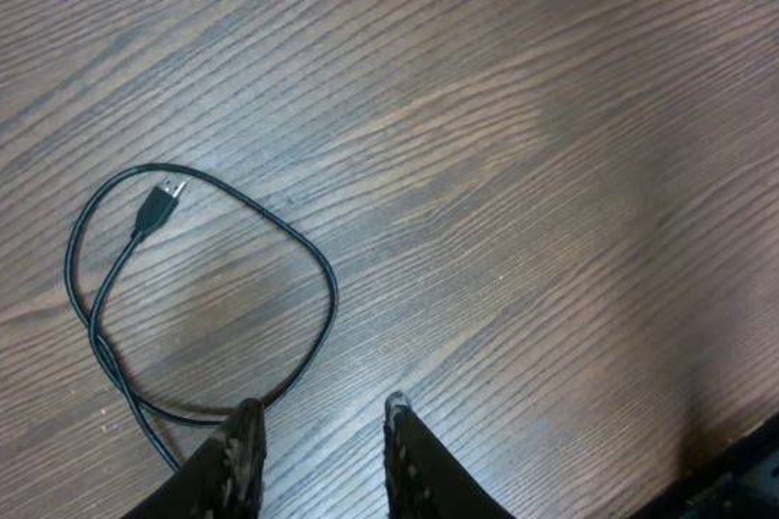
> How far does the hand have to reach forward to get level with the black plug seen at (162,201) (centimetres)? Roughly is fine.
21 cm
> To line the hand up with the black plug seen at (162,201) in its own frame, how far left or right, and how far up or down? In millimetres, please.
107 mm to the left, 24 mm down
